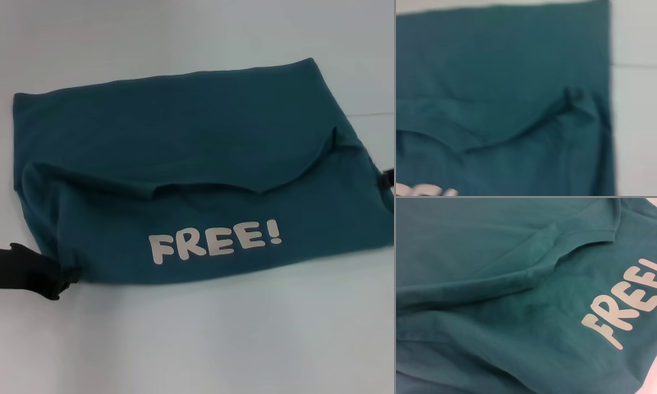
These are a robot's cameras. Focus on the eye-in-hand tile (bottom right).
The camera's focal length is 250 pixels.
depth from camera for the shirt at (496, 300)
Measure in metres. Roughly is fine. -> 0.28 metres
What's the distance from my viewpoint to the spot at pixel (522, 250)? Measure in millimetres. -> 343 millimetres
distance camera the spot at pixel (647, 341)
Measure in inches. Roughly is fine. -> 11 inches
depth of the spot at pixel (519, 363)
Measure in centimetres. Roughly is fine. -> 23 centimetres
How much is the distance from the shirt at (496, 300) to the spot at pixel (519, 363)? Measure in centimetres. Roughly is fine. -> 8 centimetres
